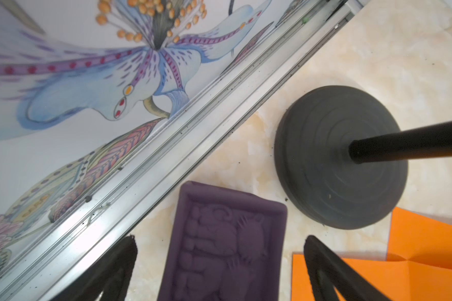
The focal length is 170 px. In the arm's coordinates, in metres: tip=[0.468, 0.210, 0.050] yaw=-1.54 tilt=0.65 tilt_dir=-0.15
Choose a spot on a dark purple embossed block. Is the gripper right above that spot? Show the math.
Dark purple embossed block: at (224, 251)
Going straight down, the gripper lands at: (221, 246)
Gap right in the image ≈ -0.001 m
Gap up in the image ≈ 0.004 m
Image right, in the arm's axes = (cos(yaw), sin(yaw)) = (cos(-1.54), sin(-1.54)) = (0.031, -1.000)
Image up, in the arm's axes = (-sin(yaw), cos(yaw)) = (1.000, 0.031)
Move = gap right × image right + gap up × image up = -0.001 × (0.031, -1.000) + 0.004 × (1.000, 0.031) = (0.004, 0.001) m
Goal = tip + move = (0.468, 0.210) + (0.004, 0.001) = (0.472, 0.211) m
Length of the move = √(0.004² + 0.001²) = 0.004 m
Lined up (within 0.02 m)? 0.004 < 0.02, so yes
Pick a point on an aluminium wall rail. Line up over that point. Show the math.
Aluminium wall rail: at (163, 172)
Going straight down, the gripper lands at: (221, 246)
Gap right in the image ≈ -0.050 m
Gap up in the image ≈ 0.043 m
Image right, in the arm's axes = (cos(yaw), sin(yaw)) = (cos(-1.54), sin(-1.54)) = (0.031, -1.000)
Image up, in the arm's axes = (-sin(yaw), cos(yaw)) = (1.000, 0.031)
Move = gap right × image right + gap up × image up = -0.050 × (0.031, -1.000) + 0.043 × (1.000, 0.031) = (0.041, 0.051) m
Goal = tip + move = (0.468, 0.210) + (0.041, 0.051) = (0.509, 0.261) m
Length of the move = √(0.041² + 0.051²) = 0.065 m
Lined up already (within 0.02 m)? 0.065 ≥ 0.02, so no
